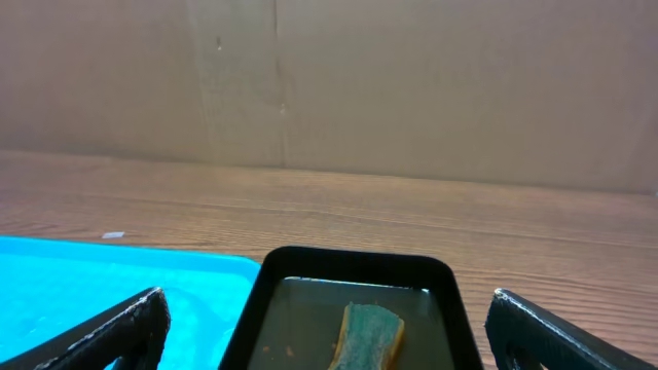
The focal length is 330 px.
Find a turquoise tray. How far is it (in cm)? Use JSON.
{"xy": [67, 279], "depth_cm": 36.7}
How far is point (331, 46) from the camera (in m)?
0.55
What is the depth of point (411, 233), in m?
0.46
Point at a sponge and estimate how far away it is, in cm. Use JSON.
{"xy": [373, 327], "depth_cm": 26.9}
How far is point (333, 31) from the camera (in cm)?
53.6
